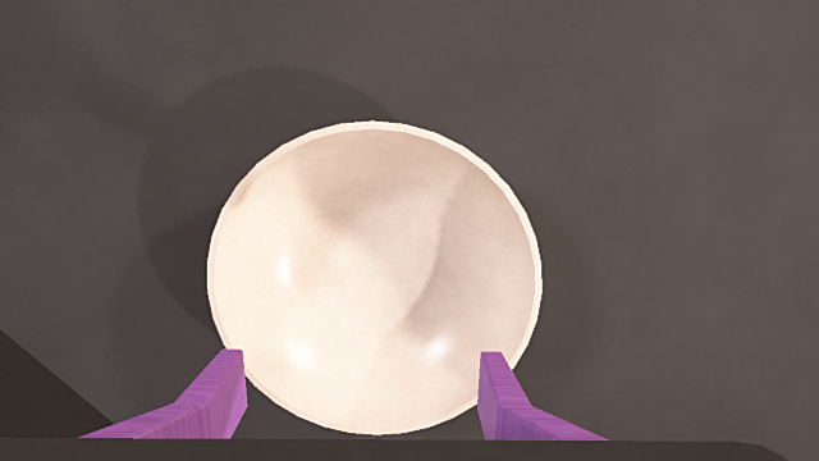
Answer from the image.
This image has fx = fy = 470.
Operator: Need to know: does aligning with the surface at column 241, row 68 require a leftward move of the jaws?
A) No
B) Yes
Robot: B)
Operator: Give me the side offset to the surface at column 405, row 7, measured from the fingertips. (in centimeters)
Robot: right by 1.3 cm
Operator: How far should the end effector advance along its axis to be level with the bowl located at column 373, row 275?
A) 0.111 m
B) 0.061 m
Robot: A)
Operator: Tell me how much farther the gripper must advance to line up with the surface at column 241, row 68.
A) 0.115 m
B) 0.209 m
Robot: A)
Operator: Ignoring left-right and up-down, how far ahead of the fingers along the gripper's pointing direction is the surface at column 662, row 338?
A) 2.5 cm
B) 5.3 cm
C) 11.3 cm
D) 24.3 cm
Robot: C)
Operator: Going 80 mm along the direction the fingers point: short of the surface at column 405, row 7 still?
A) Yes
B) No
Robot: A)
